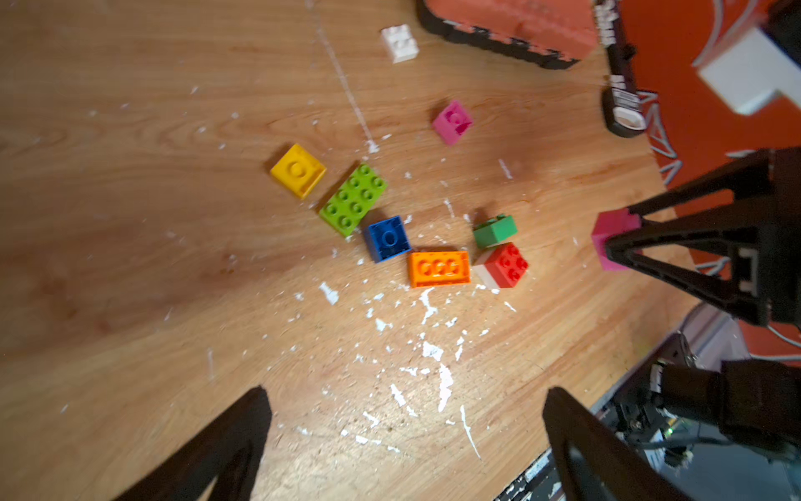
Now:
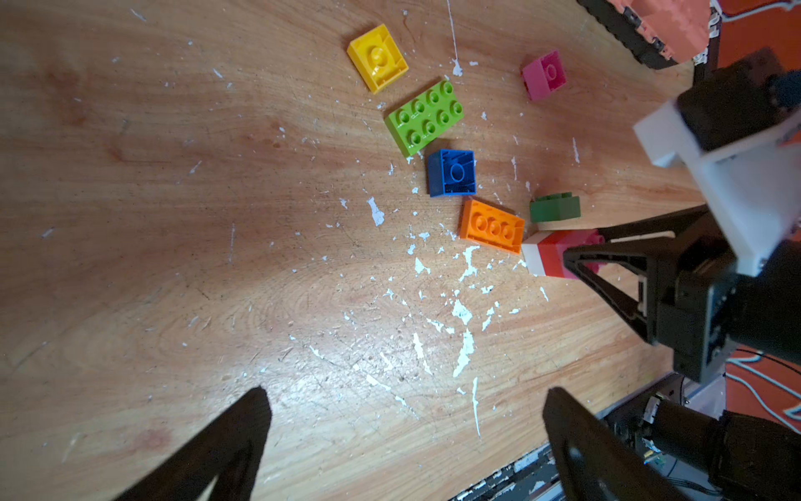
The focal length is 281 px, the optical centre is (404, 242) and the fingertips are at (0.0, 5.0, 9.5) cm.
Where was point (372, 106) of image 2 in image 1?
[304, 208]
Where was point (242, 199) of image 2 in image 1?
[211, 325]
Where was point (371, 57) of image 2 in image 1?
[291, 172]
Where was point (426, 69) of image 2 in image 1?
[345, 158]
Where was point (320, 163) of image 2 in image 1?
[271, 271]
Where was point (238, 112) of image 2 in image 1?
[193, 257]
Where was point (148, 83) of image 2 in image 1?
[118, 263]
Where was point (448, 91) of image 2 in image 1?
[366, 172]
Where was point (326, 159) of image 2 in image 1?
[275, 266]
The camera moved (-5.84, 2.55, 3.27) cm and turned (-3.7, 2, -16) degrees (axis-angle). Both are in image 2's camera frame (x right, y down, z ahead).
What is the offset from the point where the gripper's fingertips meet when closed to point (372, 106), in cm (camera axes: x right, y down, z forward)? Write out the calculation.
Match in image 1: (304, 208)
Lens distortion: small
Without the rotation = (304, 208) rotated by (3.7, -2, 16) degrees = (308, 161)
Parallax in x = 308 − 372 = -64 px
Pixels from centre = 308 − 404 = -96 px
Depth = (focal length × move right − pixels from centre × move ahead) ÷ parallax = (281 × (-5.84) − (-96) × 3.27) ÷ (-64) = (-1641.04 − (-313.92)) ÷ (-64) = -1327.12 ÷ (-64) = 20.7 cm
Right of the camera ≈ -2.4 cm
Down from the camera ≈ -9.4 cm
Offset = (right, down, depth) − fingertips = (-2.4, -9.4, 20.7) − (0.0, 5.0, 9.5) = (-2.4, -14.4, 11.2) cm
Between the fingers? no
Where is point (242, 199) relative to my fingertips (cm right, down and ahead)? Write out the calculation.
Match in image 1: (211, 325)
Lens distortion: small
Without the rotation = (211, 325) rotated by (3.7, -2, 16) degrees = (185, 250)
Parallax in x = 185 − 242 = -57 px
Pixels from centre = 185 − 404 = -219 px
Depth = (focal length × move right − pixels from centre × move ahead) ÷ parallax = (281 × (-5.84) − (-219) × 3.27) ÷ (-57) = (-1641.04 − (-716.13)) ÷ (-57) = -924.91 ÷ (-57) = 16.2 cm
Right of the camera ≈ -9.4 cm
Down from the camera ≈ -2.3 cm
Offset = (right, down, depth) − fingertips = (-9.4, -2.3, 16.2) − (0.0, 5.0, 9.5) = (-9.4, -7.3, 6.7) cm
Between the fingers? no
